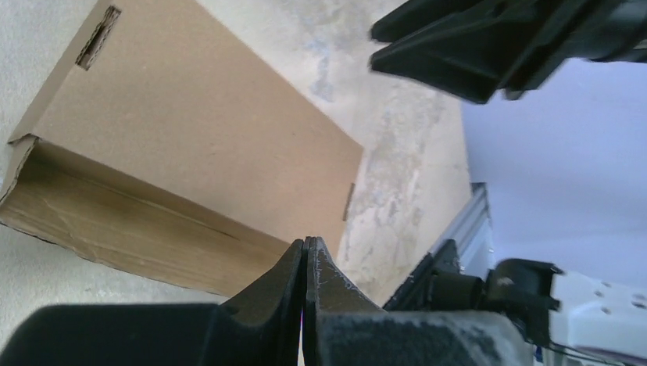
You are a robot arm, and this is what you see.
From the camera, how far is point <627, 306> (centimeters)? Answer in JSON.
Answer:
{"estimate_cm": 30.4}
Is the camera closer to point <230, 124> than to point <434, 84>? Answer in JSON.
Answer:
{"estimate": true}
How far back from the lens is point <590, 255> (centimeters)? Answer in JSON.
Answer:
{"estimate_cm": 57.8}
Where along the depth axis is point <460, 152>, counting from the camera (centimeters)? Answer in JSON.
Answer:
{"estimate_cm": 57.7}
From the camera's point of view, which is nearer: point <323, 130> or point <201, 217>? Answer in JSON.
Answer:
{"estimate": "point <201, 217>"}
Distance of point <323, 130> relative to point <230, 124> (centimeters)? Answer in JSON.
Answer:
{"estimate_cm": 7.3}
